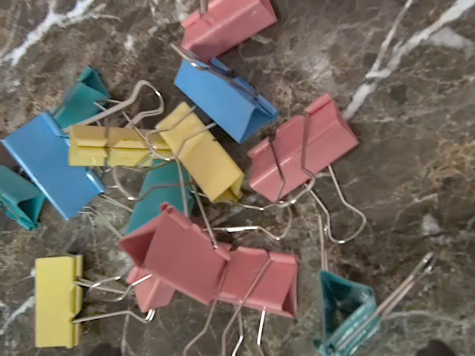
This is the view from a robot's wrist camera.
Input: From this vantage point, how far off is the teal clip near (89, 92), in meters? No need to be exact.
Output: 0.24
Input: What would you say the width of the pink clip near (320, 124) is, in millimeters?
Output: 28
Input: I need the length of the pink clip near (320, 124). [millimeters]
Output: 53
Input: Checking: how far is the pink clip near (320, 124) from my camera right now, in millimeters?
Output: 179
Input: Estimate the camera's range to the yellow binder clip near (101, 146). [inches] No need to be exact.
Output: 8
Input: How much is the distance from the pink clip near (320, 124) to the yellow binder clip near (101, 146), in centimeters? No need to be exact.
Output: 11
